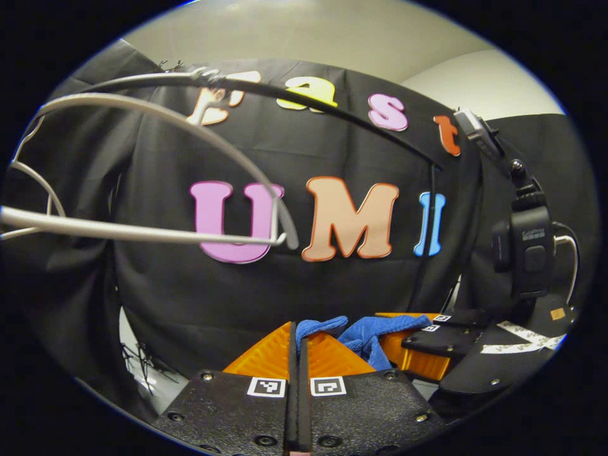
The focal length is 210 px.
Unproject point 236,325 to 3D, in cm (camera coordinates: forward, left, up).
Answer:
(64.7, 25.0, -41.2)

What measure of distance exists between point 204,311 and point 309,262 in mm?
447

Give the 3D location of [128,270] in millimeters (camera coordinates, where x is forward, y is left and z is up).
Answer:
(557, 684, -184)

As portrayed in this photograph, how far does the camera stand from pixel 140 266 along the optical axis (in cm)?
57.4

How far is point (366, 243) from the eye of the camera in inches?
25.40

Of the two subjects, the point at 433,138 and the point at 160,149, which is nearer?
the point at 160,149

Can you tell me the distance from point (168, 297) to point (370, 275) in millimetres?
768

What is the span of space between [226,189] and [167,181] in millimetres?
236

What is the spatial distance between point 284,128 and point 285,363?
0.718 m

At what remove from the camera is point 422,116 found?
2.296 feet

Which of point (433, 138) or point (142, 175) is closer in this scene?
point (142, 175)

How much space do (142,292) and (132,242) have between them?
9.01 inches

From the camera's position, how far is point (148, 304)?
0.586 metres

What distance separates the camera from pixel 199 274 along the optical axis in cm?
62.3

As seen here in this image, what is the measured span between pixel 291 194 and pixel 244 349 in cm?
70.6

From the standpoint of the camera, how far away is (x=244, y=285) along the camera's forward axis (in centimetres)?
64.0

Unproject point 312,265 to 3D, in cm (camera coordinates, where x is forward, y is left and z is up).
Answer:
(65.3, -2.8, -13.8)

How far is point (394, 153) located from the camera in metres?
0.664

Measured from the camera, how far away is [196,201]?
61.9 cm

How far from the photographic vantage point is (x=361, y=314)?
2.244 ft
